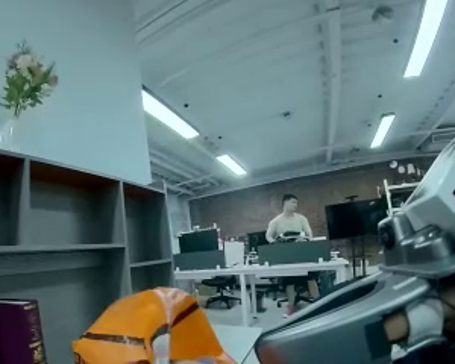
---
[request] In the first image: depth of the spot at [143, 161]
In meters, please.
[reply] 1.04 m
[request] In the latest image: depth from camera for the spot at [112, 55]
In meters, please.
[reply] 1.04 m
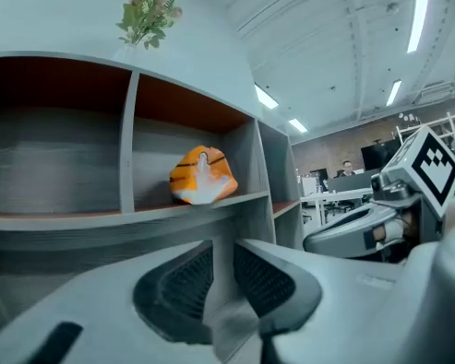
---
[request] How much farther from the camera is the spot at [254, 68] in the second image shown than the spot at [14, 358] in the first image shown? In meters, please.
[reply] 1.60 m
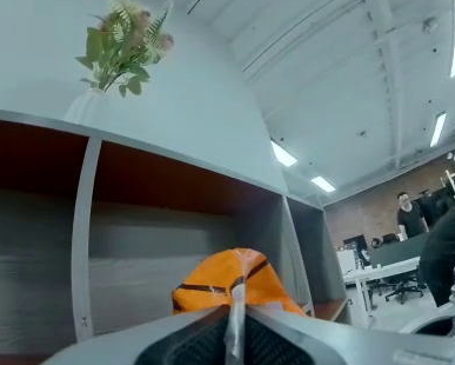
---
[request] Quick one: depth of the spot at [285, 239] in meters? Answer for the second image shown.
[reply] 0.56 m
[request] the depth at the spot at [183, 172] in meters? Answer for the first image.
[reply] 4.47 m
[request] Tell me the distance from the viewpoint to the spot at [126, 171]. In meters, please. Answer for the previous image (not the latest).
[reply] 0.14 m
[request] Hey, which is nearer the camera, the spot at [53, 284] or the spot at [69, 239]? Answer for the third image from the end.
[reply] the spot at [53, 284]
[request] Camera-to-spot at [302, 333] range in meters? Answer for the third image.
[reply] 0.05 m
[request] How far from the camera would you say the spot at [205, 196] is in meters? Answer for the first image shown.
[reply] 5.33 m
